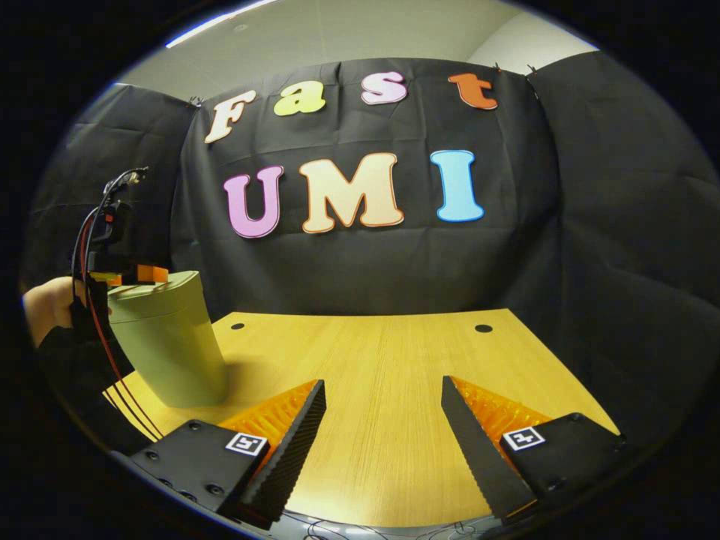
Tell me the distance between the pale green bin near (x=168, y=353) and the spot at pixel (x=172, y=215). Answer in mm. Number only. 1152
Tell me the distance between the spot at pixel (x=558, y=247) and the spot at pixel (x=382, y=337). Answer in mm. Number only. 716
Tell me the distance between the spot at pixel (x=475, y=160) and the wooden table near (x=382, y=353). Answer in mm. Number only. 738
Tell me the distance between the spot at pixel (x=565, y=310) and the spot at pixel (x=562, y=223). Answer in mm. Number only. 359
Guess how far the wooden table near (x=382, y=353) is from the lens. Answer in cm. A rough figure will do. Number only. 55
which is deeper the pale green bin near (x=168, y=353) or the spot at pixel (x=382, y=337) spot at pixel (x=382, y=337)
